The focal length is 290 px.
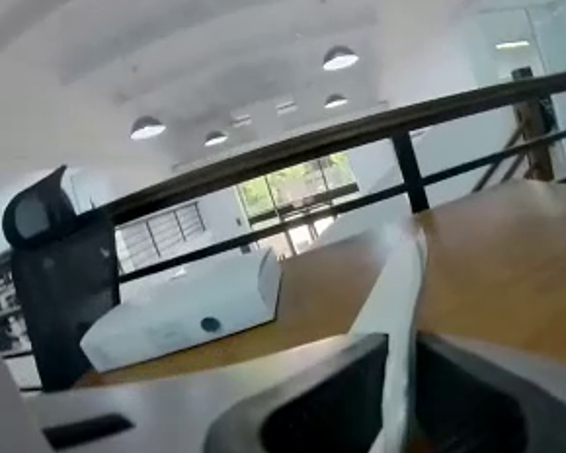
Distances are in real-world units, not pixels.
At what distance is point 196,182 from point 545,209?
866mm

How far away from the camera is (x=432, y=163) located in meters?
2.137

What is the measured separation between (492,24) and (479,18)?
13.42 inches

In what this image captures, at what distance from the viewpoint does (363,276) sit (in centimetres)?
46.9

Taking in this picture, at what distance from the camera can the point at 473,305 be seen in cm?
26.5

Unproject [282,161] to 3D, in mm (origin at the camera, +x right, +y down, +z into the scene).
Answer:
(-7, -180, 831)

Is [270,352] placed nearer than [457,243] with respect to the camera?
Yes

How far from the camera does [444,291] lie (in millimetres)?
316

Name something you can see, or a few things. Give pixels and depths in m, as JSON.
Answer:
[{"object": "white box", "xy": [186, 307], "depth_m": 0.443}]

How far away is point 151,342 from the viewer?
450 mm

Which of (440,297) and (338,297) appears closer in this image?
(440,297)

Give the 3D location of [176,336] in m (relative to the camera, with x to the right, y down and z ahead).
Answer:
(-0.159, 0.158, 0.445)

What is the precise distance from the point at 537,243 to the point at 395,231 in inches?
13.65

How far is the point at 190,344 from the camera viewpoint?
1.472 feet

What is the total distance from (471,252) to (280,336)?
29.6 centimetres

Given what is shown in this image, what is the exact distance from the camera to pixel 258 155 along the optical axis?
837 mm

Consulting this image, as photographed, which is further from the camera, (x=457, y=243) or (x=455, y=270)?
(x=457, y=243)

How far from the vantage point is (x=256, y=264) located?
0.499 metres
